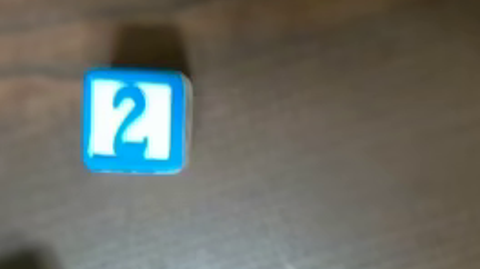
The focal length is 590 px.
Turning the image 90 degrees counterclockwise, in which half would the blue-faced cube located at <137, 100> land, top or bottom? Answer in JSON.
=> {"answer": "bottom"}
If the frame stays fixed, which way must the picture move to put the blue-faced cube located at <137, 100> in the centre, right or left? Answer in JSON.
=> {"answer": "right"}
